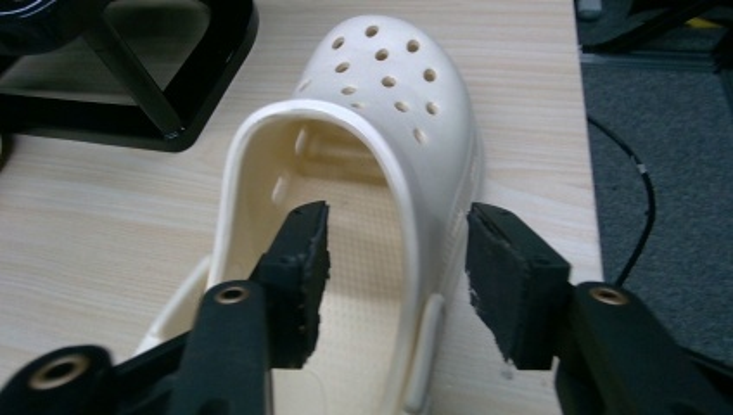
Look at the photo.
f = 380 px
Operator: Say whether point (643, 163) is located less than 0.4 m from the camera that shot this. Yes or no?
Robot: no
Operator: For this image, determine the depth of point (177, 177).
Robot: ~24.8 cm
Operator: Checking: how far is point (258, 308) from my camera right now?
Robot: ~6.4 cm
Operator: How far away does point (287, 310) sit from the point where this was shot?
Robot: ~7.2 cm
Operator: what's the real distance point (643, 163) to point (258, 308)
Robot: ~103.2 cm
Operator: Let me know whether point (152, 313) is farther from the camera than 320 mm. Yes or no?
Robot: no
